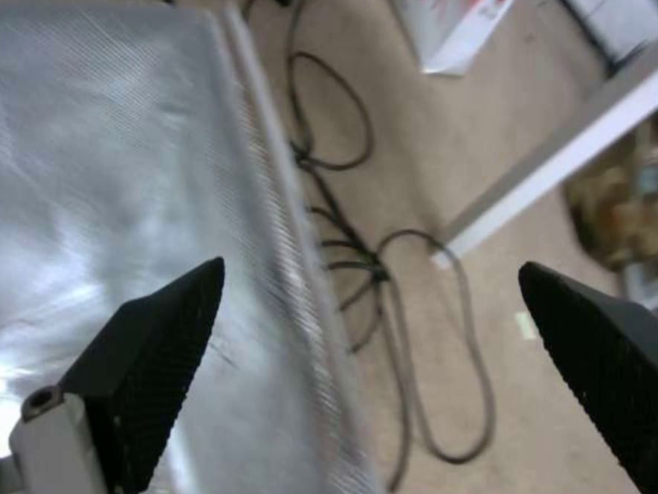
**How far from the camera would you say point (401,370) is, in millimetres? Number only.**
490

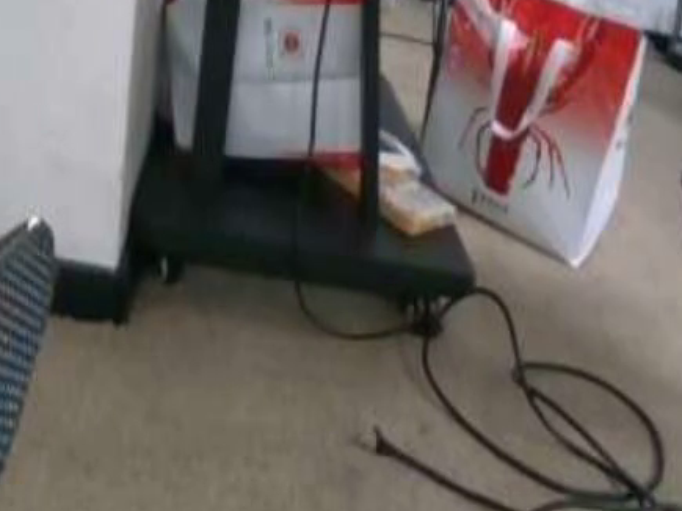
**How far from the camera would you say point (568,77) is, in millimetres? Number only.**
1182

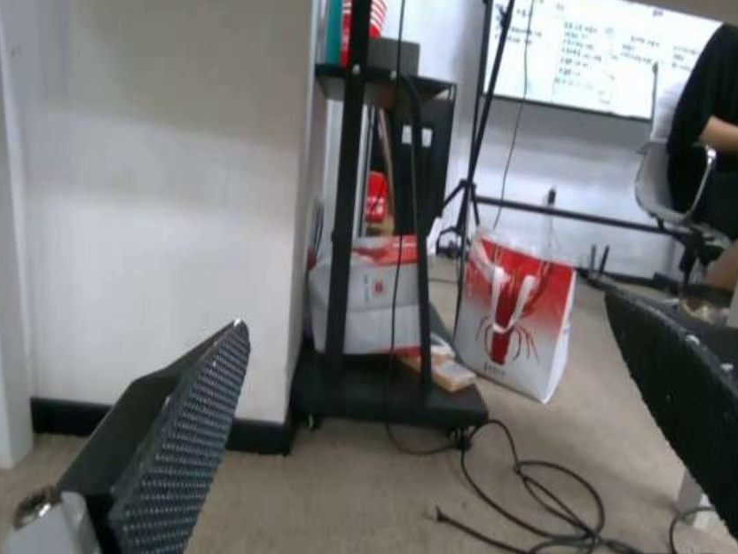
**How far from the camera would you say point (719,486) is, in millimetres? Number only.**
75

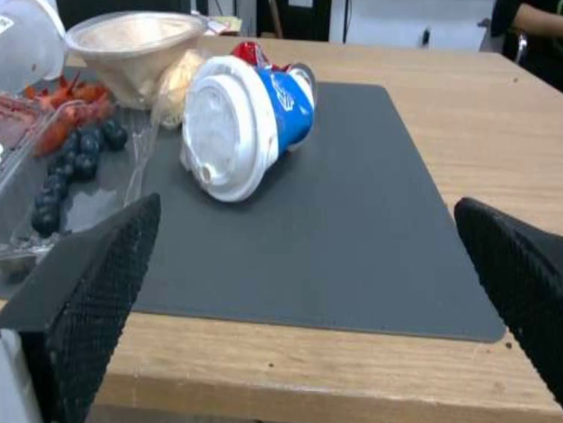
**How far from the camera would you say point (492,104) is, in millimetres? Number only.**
512

